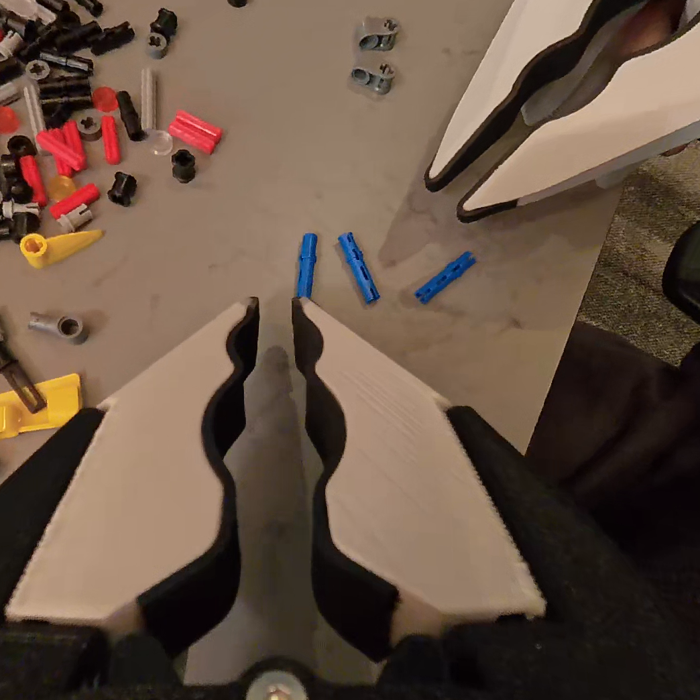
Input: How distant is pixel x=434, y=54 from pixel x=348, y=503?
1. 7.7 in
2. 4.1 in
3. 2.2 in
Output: 1
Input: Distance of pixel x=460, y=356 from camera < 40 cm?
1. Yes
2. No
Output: 1
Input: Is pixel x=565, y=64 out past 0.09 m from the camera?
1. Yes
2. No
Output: 1
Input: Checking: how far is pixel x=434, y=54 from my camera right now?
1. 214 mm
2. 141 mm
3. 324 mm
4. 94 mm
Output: 1
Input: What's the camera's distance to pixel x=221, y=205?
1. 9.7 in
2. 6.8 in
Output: 2
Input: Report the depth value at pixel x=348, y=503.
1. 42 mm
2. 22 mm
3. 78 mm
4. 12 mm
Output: 3
